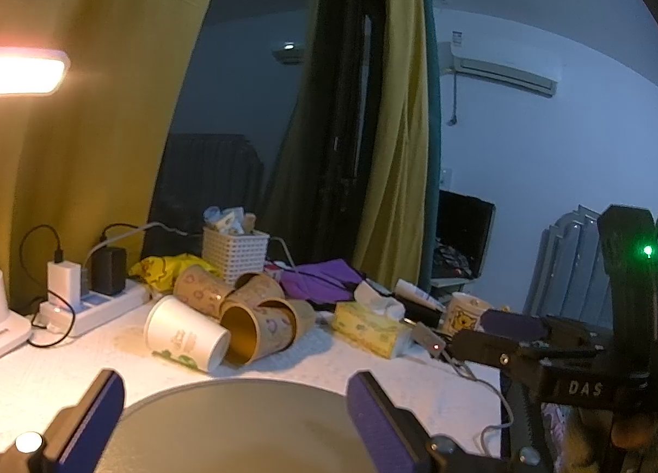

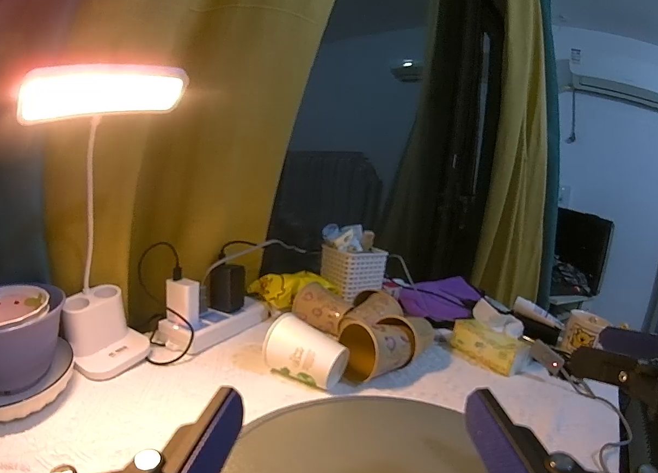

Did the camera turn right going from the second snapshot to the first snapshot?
Yes

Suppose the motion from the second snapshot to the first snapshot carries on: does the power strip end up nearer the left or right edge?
Left

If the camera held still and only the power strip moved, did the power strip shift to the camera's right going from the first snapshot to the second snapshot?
Yes

